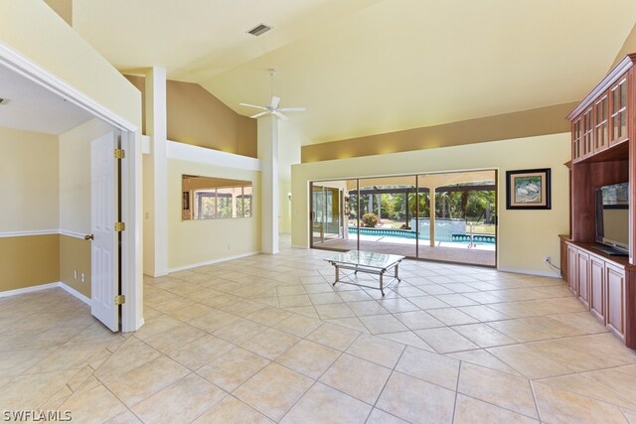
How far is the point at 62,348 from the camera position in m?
2.53

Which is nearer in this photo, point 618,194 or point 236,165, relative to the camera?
point 618,194

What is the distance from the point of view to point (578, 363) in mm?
2213

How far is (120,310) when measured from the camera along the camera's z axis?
2.87 m

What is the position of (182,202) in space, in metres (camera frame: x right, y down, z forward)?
(-2.91, -0.21, 5.63)

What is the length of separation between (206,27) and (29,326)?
4361 millimetres

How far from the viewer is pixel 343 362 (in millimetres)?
2246

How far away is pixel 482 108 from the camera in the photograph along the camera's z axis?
18.6ft

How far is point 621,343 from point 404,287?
2334mm

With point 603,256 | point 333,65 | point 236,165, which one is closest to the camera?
point 603,256

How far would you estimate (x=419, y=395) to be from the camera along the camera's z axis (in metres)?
1.85

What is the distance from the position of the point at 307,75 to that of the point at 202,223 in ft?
13.3

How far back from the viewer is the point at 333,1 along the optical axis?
3.56 m

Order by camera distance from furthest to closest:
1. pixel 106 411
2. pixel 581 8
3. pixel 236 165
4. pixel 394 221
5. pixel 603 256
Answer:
pixel 394 221, pixel 236 165, pixel 581 8, pixel 603 256, pixel 106 411

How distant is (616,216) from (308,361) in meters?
3.92

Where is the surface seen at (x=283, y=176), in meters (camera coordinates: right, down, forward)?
(-1.60, -1.67, 12.25)

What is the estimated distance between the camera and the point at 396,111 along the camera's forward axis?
6367 mm

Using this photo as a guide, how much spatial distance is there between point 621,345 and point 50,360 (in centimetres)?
524

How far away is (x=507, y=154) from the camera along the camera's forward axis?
526 centimetres

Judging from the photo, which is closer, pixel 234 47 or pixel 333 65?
pixel 234 47

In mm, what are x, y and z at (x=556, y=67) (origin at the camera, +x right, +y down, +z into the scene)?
(4050, -2459, 4453)

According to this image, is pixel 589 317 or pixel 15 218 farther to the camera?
pixel 15 218

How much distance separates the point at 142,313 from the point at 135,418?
1.78 meters
